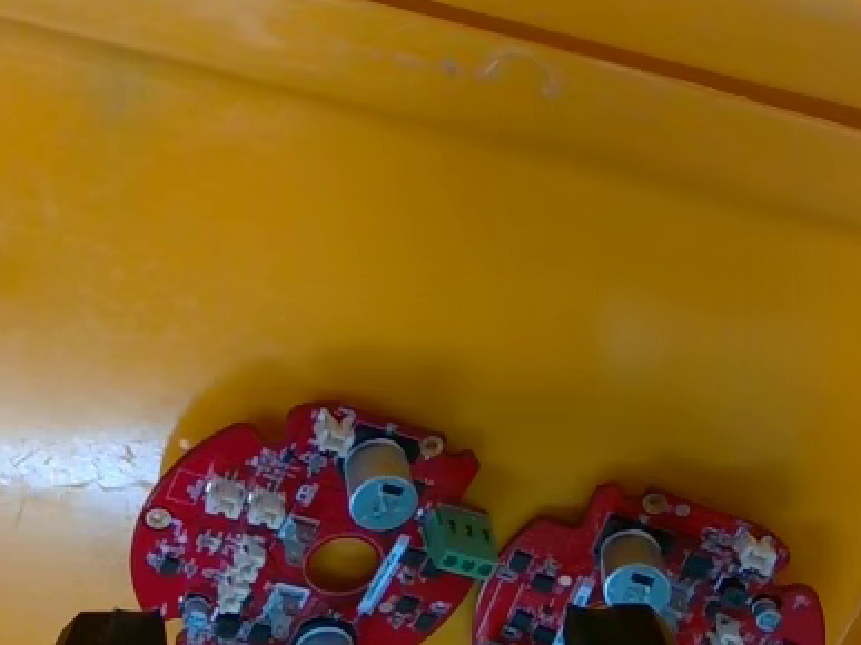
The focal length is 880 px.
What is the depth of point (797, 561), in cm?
23.5
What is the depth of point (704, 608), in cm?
22.6
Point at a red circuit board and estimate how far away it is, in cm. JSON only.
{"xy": [301, 494], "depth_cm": 21.4}
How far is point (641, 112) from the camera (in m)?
0.129
